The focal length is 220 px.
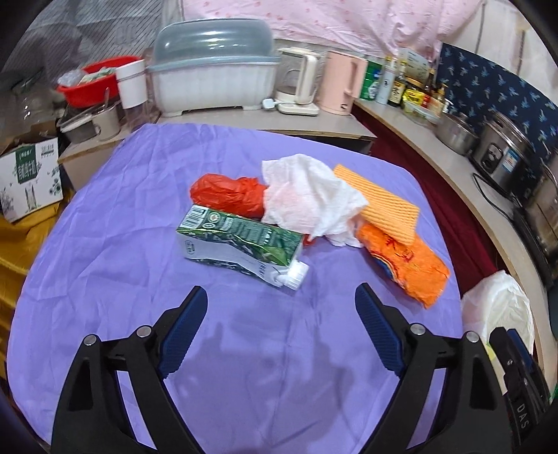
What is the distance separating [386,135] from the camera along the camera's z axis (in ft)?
2.093

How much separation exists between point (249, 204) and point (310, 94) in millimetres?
551

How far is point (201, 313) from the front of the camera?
10.1cm

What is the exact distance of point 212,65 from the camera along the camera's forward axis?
439mm

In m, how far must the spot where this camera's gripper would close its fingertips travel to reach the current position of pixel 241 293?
0.096

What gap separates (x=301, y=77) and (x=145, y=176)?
534mm

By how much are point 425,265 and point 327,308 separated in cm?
14.5

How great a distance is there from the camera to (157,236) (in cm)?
23.5

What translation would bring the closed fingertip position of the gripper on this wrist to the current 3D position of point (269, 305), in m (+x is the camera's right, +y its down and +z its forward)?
(-0.010, 0.045, 0.078)

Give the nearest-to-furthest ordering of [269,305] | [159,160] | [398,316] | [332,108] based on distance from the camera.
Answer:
1. [398,316]
2. [269,305]
3. [159,160]
4. [332,108]

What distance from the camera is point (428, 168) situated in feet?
1.657

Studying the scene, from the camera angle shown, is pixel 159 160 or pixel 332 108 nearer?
pixel 159 160

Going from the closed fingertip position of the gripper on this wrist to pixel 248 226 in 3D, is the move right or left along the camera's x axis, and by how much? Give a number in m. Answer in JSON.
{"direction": "left", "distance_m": 0.029}

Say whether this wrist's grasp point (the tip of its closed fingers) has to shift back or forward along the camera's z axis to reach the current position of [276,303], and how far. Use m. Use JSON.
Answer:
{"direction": "forward", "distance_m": 0.080}

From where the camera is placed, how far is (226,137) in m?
0.395

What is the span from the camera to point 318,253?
0.849 ft

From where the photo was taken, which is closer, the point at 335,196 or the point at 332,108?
the point at 335,196

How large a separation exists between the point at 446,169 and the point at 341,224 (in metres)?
0.469

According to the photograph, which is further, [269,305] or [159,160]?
[159,160]

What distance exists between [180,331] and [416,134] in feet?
2.634

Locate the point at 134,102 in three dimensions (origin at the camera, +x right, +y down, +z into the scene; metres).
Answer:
(-0.382, -0.326, 0.395)

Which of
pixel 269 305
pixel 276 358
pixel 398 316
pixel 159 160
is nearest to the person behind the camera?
pixel 398 316

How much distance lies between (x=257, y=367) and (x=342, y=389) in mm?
86

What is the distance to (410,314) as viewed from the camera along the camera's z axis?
0.217 meters

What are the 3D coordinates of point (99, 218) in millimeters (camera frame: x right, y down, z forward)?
(-267, -13, 235)

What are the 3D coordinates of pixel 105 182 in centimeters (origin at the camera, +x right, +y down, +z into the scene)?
(-30.6, -7.8, 28.1)

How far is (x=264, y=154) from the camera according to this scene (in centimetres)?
37.7
